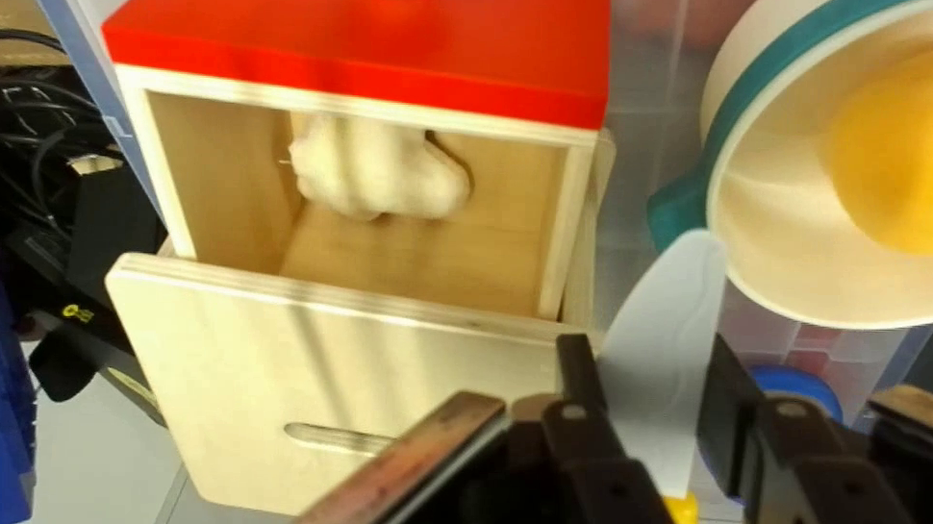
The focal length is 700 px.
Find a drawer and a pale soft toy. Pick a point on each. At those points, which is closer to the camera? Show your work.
Drawer: at (296, 366), depth ≈ 22.0 cm
Pale soft toy: at (373, 169), depth ≈ 24.7 cm
Depths: 22.0 < 24.7
Closer to the camera: drawer
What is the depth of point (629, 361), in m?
0.156
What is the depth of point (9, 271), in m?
0.549
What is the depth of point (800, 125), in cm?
25.9
